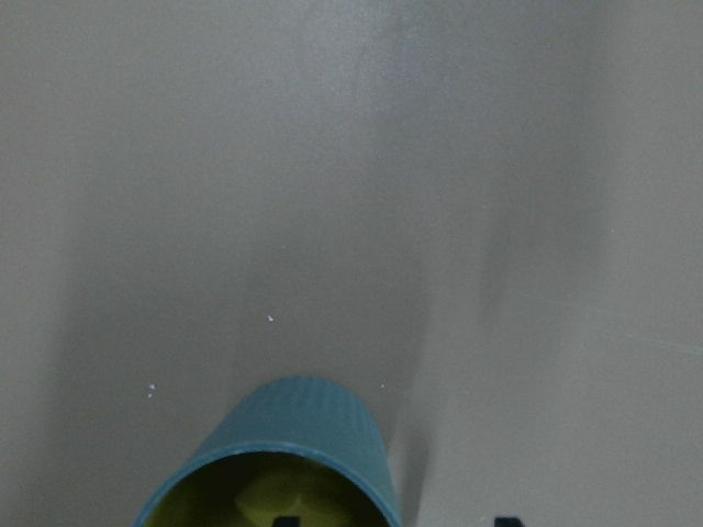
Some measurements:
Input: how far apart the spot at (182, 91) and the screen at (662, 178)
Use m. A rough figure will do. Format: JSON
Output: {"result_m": null}
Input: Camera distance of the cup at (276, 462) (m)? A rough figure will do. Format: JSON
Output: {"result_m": 0.23}
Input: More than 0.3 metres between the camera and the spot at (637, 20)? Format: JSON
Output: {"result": false}
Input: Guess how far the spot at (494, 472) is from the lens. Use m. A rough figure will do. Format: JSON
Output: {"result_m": 0.24}
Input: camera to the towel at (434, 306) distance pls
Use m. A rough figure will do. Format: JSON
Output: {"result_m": null}
